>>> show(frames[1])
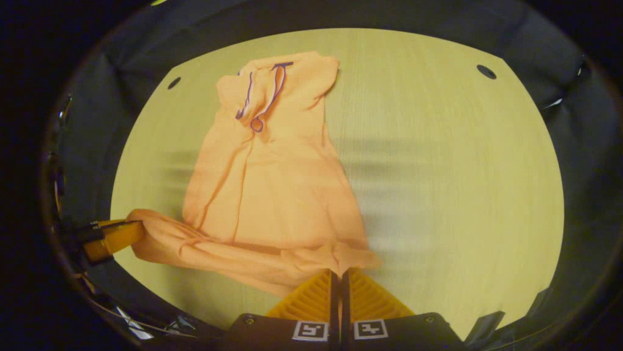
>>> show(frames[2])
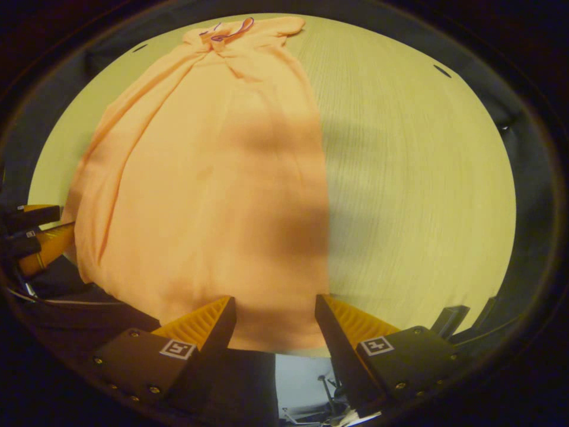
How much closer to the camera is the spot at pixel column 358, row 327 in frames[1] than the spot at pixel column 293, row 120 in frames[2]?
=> 3.1 inches
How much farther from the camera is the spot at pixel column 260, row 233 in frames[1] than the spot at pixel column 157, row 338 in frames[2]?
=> 6.4 inches
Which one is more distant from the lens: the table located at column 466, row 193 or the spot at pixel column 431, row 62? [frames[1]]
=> The spot at pixel column 431, row 62
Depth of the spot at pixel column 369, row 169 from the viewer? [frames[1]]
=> 9.0 inches
